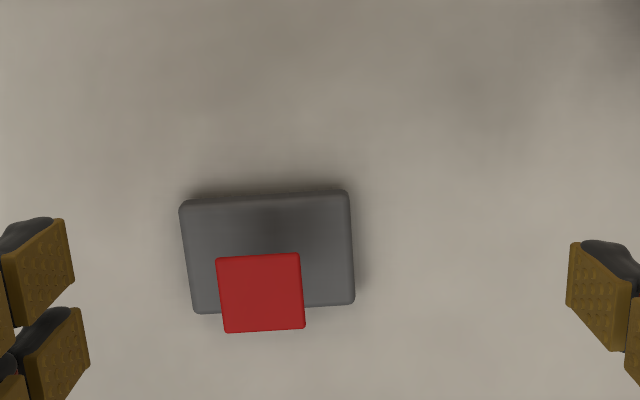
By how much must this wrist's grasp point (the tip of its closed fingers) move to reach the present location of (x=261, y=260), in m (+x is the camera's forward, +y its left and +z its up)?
(0.018, 0.018, 0.004)

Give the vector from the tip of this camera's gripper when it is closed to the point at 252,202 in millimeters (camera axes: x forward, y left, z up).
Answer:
(44, 24, 21)

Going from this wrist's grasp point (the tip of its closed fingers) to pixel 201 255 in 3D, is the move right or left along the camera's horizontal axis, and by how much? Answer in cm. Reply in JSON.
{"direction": "left", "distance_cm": 4.2}

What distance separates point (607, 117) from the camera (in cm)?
21.1

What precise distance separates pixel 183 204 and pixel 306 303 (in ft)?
0.18

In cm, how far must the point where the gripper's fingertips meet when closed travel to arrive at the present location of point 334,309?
6.9

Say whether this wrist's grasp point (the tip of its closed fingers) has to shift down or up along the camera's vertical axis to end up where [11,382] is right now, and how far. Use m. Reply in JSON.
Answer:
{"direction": "down", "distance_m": 0.018}

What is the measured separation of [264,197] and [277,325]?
4.5 centimetres

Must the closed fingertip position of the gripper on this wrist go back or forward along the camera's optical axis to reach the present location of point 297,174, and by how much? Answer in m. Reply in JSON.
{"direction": "forward", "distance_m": 0.050}

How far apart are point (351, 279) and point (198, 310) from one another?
2.23 inches

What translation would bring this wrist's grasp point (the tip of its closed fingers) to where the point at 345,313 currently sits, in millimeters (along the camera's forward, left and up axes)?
(67, -9, -21)

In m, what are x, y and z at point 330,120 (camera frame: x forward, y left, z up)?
(0.211, -0.004, 0.027)

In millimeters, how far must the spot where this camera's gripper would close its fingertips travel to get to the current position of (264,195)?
57

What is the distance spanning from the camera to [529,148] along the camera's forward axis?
214mm

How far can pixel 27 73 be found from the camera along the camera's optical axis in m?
0.21

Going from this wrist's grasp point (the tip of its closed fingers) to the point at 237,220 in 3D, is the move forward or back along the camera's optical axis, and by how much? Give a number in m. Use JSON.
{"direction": "forward", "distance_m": 0.044}

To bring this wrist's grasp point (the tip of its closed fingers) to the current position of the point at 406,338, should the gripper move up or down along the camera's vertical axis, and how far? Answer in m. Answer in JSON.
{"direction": "down", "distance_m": 0.031}

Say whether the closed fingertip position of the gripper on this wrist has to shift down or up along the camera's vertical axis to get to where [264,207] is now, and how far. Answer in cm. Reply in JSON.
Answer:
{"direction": "up", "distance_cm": 2.0}

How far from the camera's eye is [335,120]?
0.21 metres

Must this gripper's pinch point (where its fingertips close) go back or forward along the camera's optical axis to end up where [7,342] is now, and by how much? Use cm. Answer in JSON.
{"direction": "back", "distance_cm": 3.5}
